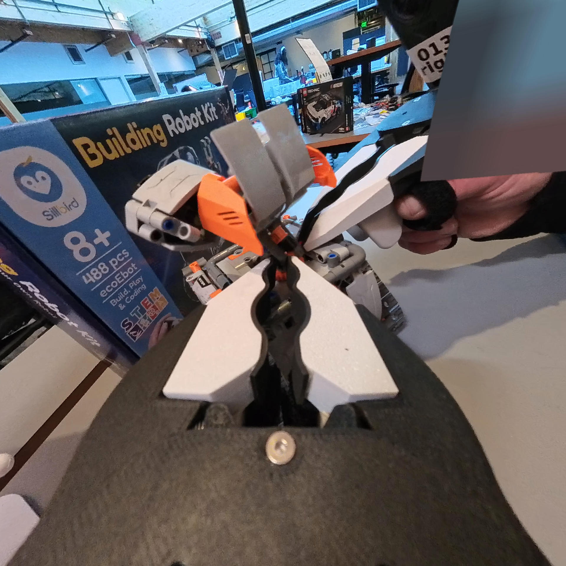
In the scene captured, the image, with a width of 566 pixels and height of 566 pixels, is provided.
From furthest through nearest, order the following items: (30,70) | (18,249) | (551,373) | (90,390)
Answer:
(30,70), (90,390), (551,373), (18,249)

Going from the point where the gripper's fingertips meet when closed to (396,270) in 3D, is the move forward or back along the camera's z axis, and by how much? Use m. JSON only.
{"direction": "forward", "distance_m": 0.148}

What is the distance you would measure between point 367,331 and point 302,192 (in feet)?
0.28

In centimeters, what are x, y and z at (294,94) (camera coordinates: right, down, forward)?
(20.7, -344.2, 432.8)

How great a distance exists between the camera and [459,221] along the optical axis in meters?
0.20

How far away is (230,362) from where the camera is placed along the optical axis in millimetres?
72

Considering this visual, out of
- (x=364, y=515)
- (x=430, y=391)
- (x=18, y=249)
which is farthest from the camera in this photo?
(x=18, y=249)

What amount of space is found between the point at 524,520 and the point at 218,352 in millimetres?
194

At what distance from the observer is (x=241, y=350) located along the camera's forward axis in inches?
2.97

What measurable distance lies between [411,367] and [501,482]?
15.0 cm

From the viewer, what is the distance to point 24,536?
0.17m

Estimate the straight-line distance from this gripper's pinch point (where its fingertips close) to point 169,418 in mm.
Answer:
109

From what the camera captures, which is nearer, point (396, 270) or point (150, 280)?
point (150, 280)

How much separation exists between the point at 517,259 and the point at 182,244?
0.35 meters

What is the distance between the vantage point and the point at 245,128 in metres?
0.11

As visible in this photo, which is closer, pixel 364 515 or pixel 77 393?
pixel 364 515

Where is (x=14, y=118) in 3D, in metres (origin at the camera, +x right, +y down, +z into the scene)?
(-5.193, -3.171, 4.590)

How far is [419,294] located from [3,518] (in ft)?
1.34

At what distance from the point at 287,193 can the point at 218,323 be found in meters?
0.08

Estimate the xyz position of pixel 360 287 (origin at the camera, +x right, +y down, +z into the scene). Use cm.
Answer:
(5.2, 0.3, 15.9)

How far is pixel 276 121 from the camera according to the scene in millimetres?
116

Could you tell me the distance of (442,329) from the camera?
22.6 cm

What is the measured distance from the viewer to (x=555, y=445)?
14.8 cm

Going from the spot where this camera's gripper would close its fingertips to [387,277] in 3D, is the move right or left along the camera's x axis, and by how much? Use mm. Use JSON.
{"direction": "right", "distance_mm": 129}

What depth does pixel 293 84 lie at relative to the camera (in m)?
4.84

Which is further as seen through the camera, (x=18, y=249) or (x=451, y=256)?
(x=451, y=256)

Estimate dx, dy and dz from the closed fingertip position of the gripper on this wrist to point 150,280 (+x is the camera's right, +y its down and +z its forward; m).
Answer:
(-0.123, 0.013, 0.069)
